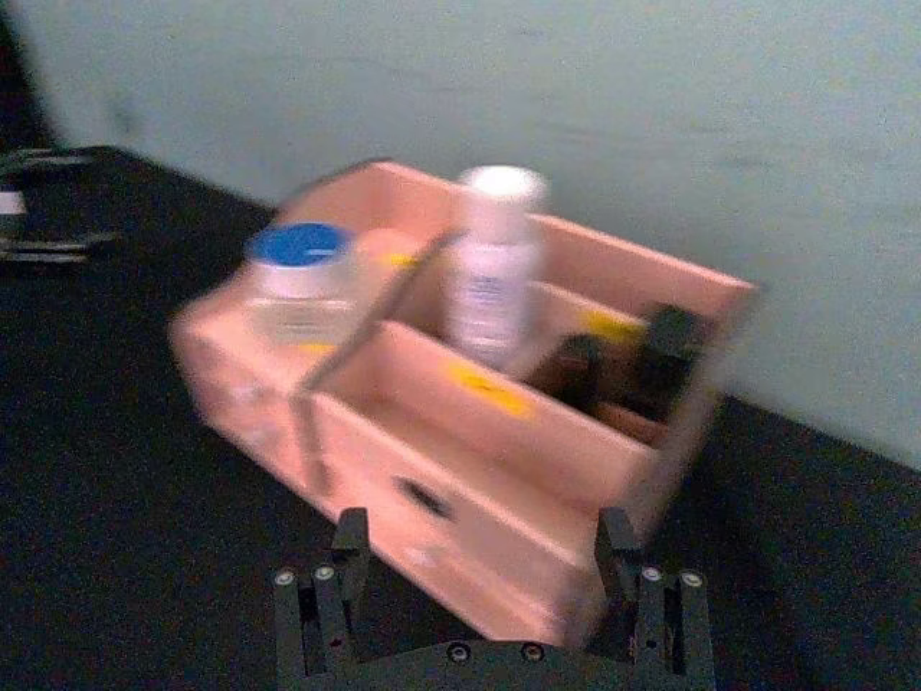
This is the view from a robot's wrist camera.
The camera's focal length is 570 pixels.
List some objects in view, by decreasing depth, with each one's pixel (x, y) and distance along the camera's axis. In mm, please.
1. pink desk organizer: [479, 487]; 307 mm
2. clear jar with blue lid: [307, 279]; 306 mm
3. white bottle: [488, 314]; 290 mm

